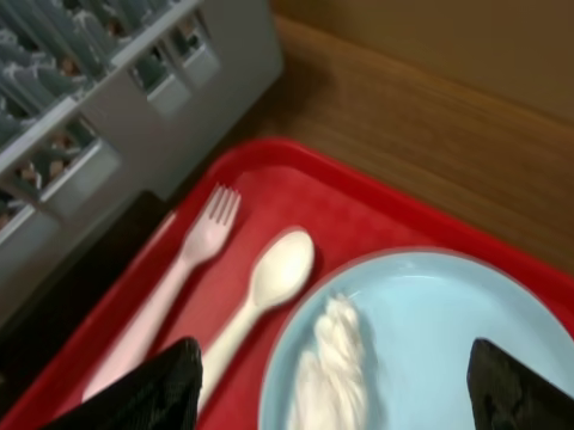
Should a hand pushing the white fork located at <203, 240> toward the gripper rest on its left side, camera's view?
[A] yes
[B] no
A
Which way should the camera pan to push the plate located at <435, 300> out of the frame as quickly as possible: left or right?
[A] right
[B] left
B
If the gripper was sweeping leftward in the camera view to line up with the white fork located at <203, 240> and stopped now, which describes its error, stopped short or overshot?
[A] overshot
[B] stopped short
B
